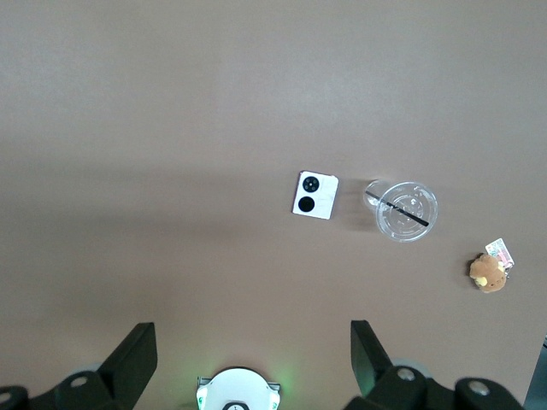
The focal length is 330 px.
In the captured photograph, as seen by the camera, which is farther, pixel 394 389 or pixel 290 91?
pixel 290 91

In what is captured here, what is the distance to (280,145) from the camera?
62.8 centimetres

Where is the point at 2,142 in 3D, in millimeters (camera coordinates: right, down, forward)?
(-511, -120, 613)

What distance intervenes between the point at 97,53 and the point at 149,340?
2.001 ft

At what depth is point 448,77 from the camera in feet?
1.978

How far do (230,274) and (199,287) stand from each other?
0.071 meters

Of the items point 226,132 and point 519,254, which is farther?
point 519,254

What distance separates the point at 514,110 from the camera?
0.619 meters

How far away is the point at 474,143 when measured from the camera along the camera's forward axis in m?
0.632

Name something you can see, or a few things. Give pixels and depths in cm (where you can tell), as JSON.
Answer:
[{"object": "clear cup", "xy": [407, 212]}, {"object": "phone", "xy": [315, 194], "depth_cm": 64.3}, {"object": "brown plush", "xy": [489, 272], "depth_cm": 66.7}]

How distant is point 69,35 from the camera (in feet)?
1.887

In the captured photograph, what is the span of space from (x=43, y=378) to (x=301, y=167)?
0.739m

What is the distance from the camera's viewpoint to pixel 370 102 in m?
0.612

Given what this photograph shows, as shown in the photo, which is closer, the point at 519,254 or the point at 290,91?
the point at 290,91

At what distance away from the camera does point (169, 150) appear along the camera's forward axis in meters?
0.625

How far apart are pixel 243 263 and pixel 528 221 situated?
591 mm

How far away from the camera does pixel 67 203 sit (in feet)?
2.111

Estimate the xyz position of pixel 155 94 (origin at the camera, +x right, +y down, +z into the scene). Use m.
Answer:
(-0.220, -0.205, 0.601)
